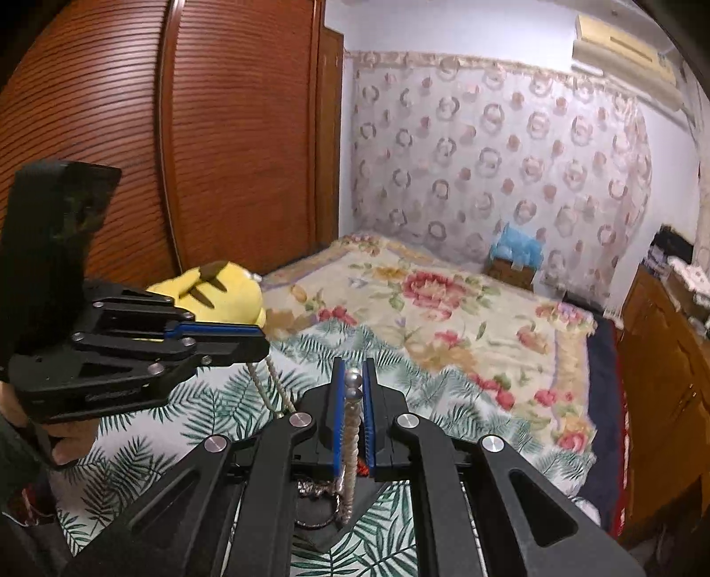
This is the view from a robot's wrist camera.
[request] In terms of distance to the camera, which is greater: pixel (520, 250) or pixel (364, 187)?
[reply] Pixel (364, 187).
[request] Need the closer of pixel (158, 184) and pixel (394, 250) to the camera.
[reply] Pixel (158, 184), by the look of it.
[request] How much farther away does pixel (362, 98) sit than pixel (169, 167)?
[reply] 1.09 meters behind.
[request] Camera distance of pixel (377, 207)?
[reply] Pixel (377, 207) sits about 2.14 meters away.
[request] Quick check: how far is pixel (362, 98) from pixel (394, 250)?
[reply] They're about 1.39 meters apart.
